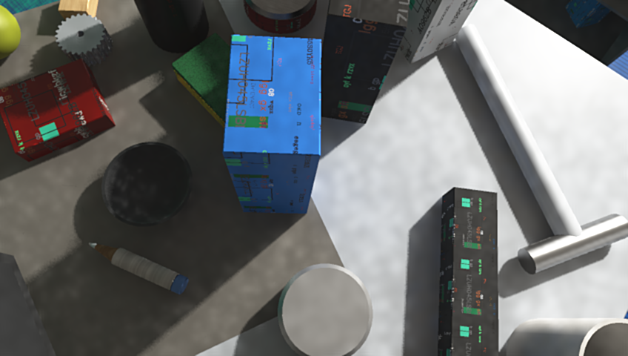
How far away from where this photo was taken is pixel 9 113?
438mm

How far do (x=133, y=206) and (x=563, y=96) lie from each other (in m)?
0.487

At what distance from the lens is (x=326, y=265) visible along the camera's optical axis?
1.343 feet

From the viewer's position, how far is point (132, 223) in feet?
1.370

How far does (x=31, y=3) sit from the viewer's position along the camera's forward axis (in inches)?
29.79

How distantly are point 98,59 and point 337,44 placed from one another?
0.282 metres

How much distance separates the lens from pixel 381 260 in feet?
1.466

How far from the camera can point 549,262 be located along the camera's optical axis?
0.433 meters

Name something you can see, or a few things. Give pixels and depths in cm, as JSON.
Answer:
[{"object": "hammer", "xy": [536, 171], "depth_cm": 46.2}, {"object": "box", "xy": [358, 54], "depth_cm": 36.9}, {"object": "can", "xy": [325, 311], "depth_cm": 39.4}]

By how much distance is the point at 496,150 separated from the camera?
492 mm

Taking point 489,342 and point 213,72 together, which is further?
point 213,72

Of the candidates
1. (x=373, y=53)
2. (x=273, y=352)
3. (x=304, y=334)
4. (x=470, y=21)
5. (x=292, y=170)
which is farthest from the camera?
(x=470, y=21)

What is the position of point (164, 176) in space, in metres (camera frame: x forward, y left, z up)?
(0.453, 0.151, 0.001)

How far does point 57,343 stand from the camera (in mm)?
404

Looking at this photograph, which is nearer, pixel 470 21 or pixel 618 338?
pixel 618 338

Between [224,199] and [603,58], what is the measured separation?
3.938 ft

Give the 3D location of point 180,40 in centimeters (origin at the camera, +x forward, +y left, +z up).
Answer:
(47.4, 14.1, 14.5)

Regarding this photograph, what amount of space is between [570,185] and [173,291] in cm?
42.5
